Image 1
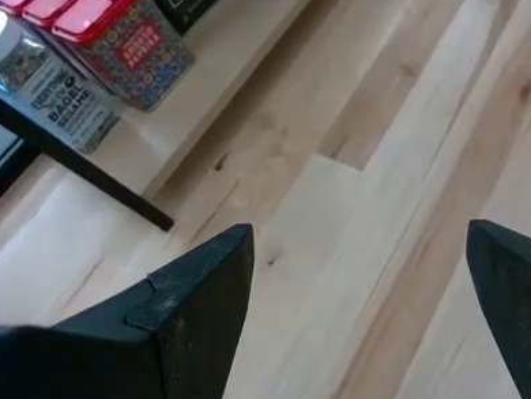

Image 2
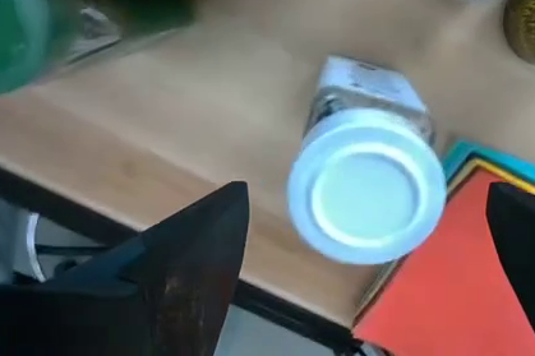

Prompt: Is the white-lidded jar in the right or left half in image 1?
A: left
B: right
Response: A

